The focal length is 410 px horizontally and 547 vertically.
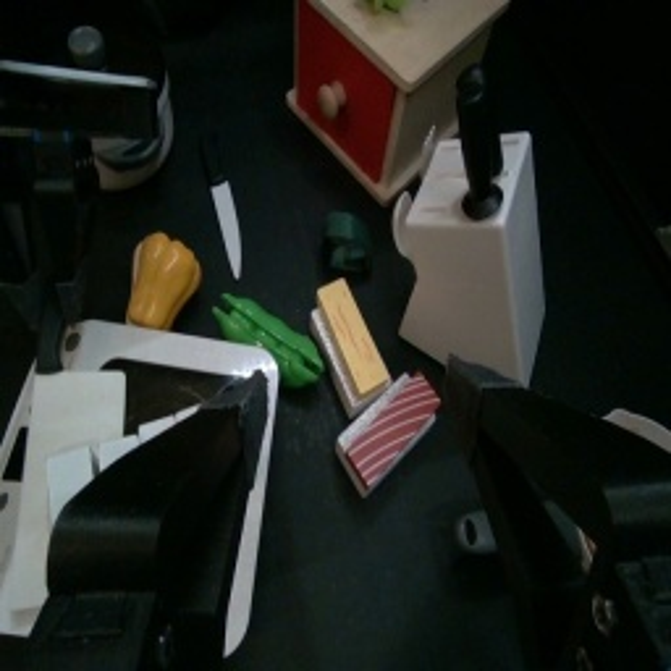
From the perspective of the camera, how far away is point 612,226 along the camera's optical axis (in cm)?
46.0

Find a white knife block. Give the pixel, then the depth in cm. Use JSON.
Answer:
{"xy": [486, 242], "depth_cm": 26.9}

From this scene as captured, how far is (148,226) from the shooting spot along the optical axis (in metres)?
0.38

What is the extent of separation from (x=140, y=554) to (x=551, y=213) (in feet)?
1.63

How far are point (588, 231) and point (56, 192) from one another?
49.1 centimetres

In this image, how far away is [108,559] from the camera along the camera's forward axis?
60 mm

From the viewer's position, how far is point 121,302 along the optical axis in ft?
1.14

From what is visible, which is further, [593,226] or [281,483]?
[593,226]

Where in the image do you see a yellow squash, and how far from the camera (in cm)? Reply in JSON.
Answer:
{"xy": [163, 276], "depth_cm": 32.1}

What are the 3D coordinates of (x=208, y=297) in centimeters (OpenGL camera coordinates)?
(-11.3, 2.4, -36.1)

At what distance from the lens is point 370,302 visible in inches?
14.93

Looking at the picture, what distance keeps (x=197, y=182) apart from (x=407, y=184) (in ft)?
0.70

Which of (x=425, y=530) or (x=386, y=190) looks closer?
(x=425, y=530)

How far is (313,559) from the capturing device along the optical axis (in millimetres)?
287

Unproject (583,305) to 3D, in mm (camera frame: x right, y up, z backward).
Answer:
(246, 21, -409)

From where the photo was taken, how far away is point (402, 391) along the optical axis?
32.1cm

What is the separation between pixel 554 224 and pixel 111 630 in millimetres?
494

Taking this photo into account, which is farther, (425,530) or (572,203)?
(572,203)

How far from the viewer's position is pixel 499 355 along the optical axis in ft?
1.04
